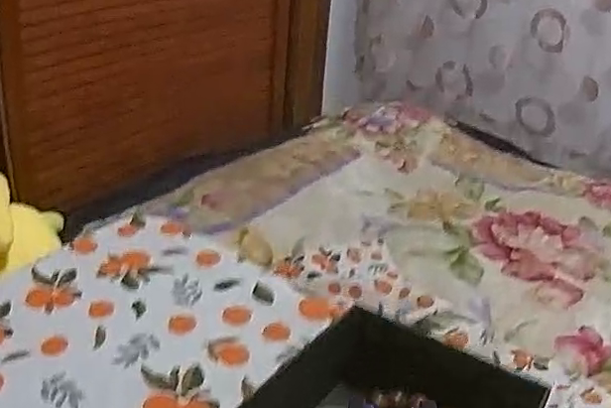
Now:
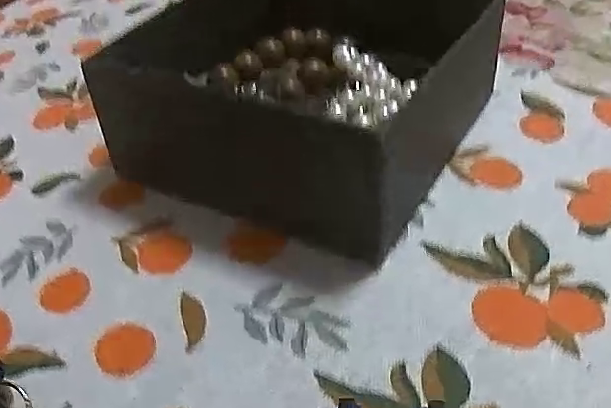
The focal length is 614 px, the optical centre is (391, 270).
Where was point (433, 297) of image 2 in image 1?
out of view
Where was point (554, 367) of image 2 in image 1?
out of view
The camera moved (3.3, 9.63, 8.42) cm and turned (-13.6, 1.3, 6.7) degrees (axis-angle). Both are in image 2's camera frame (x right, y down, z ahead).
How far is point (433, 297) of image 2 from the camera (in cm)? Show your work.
In image 1: out of view, so can't triangulate
Depth: about 20.2 cm
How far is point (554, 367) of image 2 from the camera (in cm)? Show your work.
In image 1: out of view, so can't triangulate
Depth: about 18.3 cm
